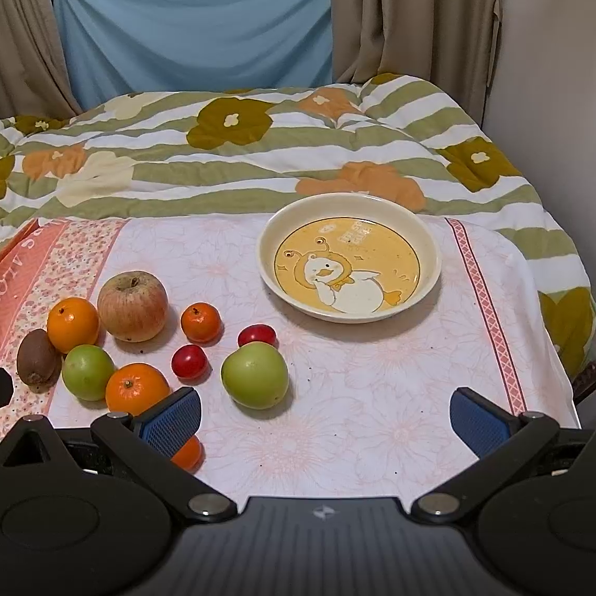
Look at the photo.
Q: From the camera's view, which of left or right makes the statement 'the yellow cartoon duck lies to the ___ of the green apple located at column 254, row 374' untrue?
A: left
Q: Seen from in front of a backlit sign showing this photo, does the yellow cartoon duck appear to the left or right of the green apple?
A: right
